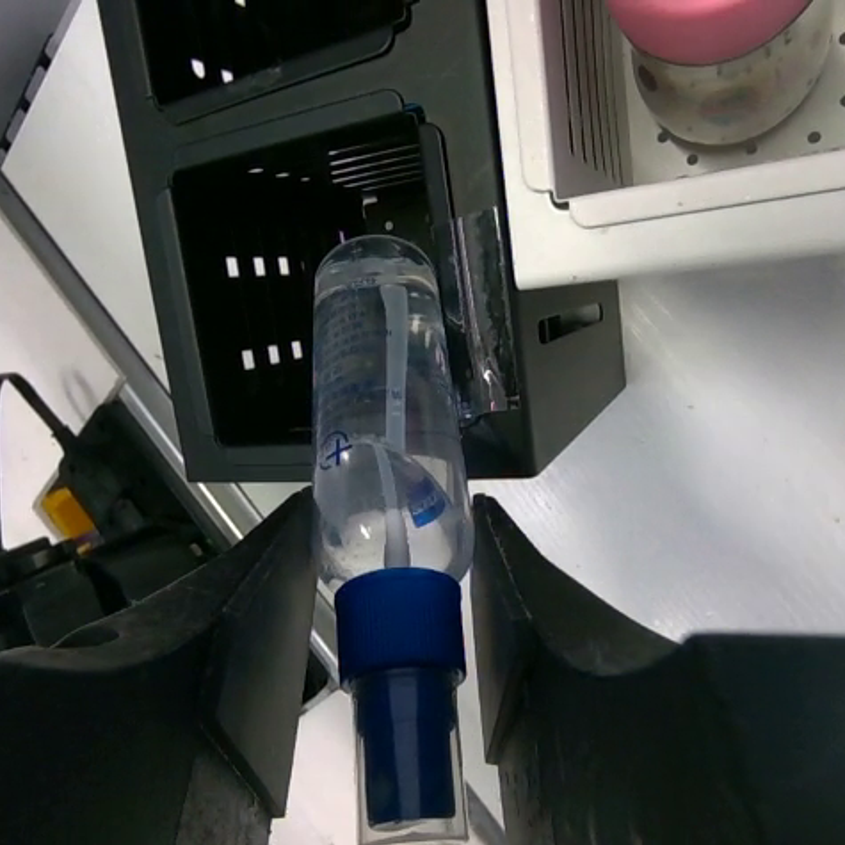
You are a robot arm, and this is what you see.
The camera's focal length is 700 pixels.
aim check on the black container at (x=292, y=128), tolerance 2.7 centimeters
No

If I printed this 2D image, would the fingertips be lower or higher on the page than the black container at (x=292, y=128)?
Lower

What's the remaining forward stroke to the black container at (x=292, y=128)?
Approximately 7.9 centimeters

